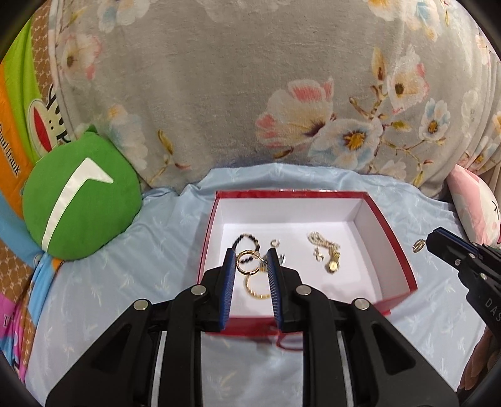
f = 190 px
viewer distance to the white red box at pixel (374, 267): 32 centimeters
